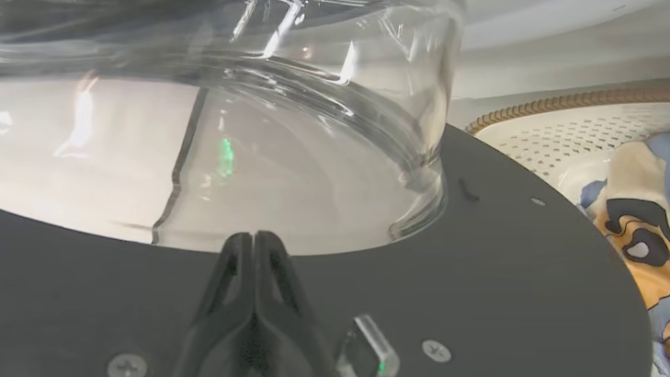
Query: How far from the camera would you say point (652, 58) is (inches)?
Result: It's about 15.2 in away.
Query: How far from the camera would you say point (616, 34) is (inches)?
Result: It's about 13.5 in away.
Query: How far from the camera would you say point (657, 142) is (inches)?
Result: It's about 17.4 in away.
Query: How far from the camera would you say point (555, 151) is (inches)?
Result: It's about 21.7 in away.
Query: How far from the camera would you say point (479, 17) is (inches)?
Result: It's about 14.2 in away.
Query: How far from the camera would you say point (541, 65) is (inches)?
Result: It's about 17.3 in away.
